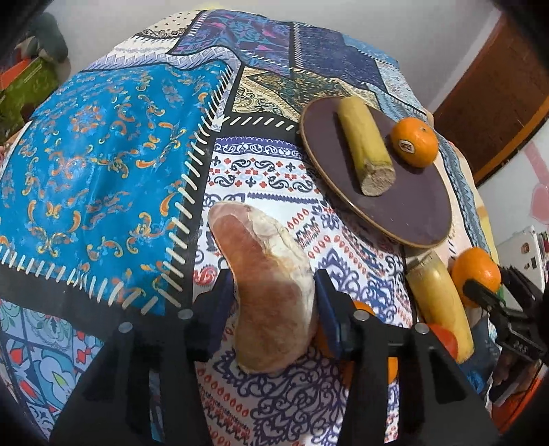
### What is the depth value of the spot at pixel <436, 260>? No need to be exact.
approx. 0.13 metres

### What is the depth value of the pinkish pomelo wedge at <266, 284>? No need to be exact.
approx. 0.10 metres

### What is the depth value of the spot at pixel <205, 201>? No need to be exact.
approx. 0.13 metres

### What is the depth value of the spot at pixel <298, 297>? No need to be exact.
approx. 0.10 metres

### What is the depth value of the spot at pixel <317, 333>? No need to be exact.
approx. 0.10 metres

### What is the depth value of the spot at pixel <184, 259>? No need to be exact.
approx. 0.12 metres

